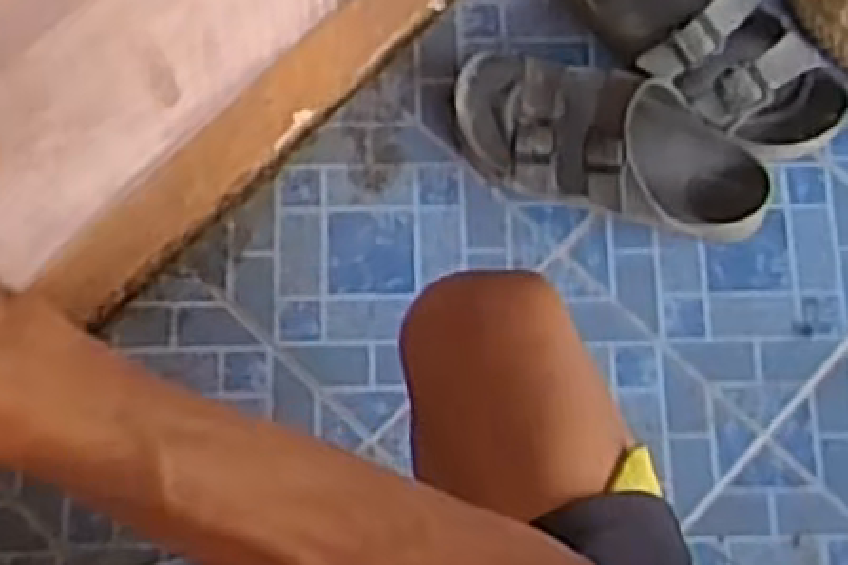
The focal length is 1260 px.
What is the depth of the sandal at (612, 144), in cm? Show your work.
Opposite edges: (451, 102), (773, 181)
True size ≈ 24.5 cm
Size in the image = √((773 - 451)² + (181 - 102)²) = 332 px
Distance from the camera = focal length · true size / size in the image = 1260 · 24.5 / 332 = 93.0 cm
